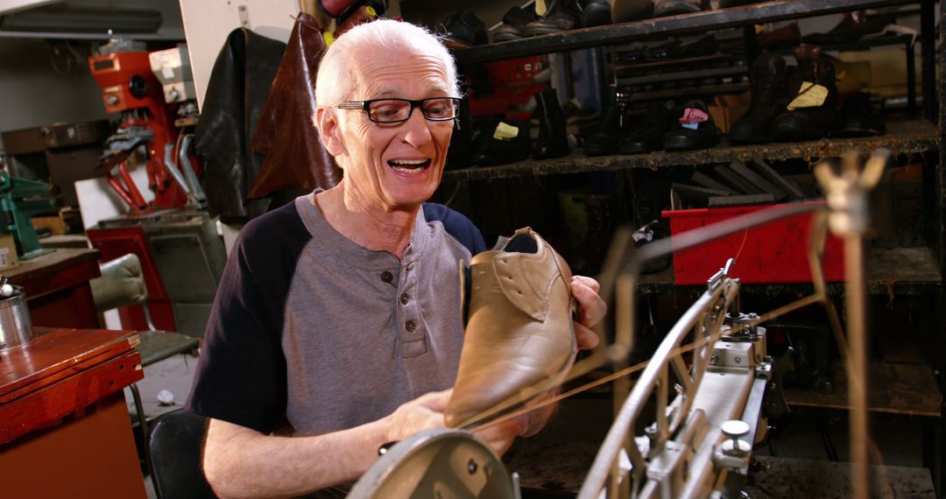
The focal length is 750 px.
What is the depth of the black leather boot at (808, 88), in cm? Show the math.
Endpoints: (818, 47), (790, 142)
Physical size ≈ 29.7 cm
Apparent size = √((818 − 790)² + (142 − 47)²) = 99 px
Depth = focal length × physical size / apparent size = 750 × 29.7 / 99 = 225.0 cm
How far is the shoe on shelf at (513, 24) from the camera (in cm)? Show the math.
Endpoints: (528, 7), (503, 41)
Physical size ≈ 14.1 cm
Apparent size = √((528 − 503)² + (41 − 7)²) = 42 px
Depth = focal length × physical size / apparent size = 750 × 14.1 / 42 = 251.8 cm
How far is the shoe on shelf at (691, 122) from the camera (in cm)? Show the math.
Endpoints: (664, 137), (719, 137)
Physical size ≈ 17.1 cm
Apparent size = 719 − 664 = 55 px
Depth = focal length × physical size / apparent size = 750 × 17.1 / 55 = 233.2 cm
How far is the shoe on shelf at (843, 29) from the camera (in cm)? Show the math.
Endpoints: (802, 37), (894, 19)
Physical size ≈ 39.5 cm
Apparent size = √((894 − 802)² + (37 − 19)²) = 94 px
Depth = focal length × physical size / apparent size = 750 × 39.5 / 94 = 315.2 cm
